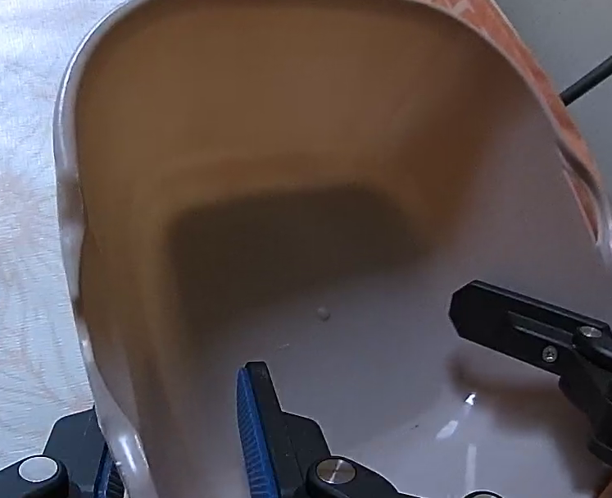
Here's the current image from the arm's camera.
> Which is nearest the camera out of the surface at [13, 148] and the surface at [524, 121]?
The surface at [13, 148].
> Tell me if the surface at [280, 258] is beyond 90 millimetres from the camera.
Yes.
> From this vantage point, how far off is the surface at [400, 289]? No need to be exact. Spell it out.
One hundred seventy-four millimetres.
> Tell me how far into the scene the surface at [537, 295] sits, measured from the camera. No need to be exact. Spell it out.
One hundred fifty-five millimetres.
